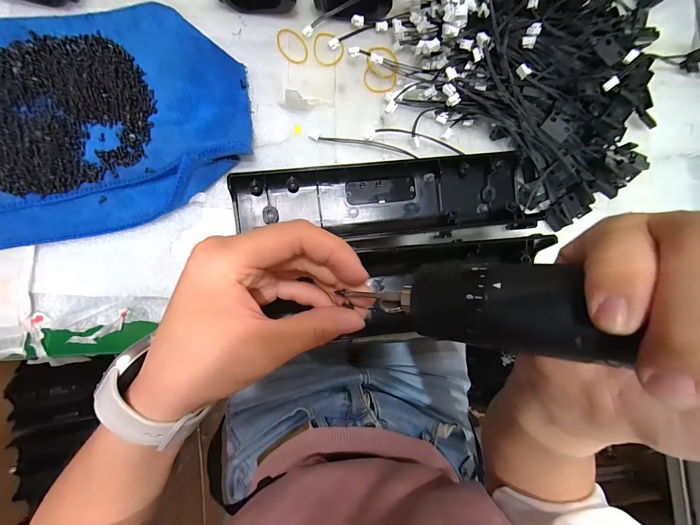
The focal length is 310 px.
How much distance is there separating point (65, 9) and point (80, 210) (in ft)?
0.55

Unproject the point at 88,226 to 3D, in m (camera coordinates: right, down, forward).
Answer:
(-0.202, -0.028, 0.236)

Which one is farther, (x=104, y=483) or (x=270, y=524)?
(x=270, y=524)

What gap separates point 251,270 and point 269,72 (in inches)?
8.33

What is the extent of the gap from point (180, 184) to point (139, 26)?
13.3 cm

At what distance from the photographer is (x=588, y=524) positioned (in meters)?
0.20

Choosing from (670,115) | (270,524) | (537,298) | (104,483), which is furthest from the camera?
(670,115)

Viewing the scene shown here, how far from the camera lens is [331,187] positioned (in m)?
0.26

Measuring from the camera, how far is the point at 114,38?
24.6cm

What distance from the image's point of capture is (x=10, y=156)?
0.727 feet

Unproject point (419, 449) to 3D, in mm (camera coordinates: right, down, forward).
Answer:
(78, 212, 346)

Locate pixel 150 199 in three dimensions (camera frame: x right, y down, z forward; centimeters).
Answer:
(-16.0, -5.1, 24.5)

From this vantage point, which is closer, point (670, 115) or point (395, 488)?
point (395, 488)

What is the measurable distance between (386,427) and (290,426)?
11.5 centimetres

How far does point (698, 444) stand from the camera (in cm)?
9.4

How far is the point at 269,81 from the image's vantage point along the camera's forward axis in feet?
0.87

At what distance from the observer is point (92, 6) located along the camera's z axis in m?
0.25

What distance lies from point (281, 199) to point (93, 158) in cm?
14.7

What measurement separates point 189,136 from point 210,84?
0.156 feet

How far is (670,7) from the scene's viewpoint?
0.33m

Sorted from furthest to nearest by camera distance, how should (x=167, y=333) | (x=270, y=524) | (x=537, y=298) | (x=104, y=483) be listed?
(x=270, y=524)
(x=104, y=483)
(x=167, y=333)
(x=537, y=298)

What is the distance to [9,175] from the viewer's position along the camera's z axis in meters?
0.22

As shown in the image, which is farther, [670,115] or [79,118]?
[670,115]
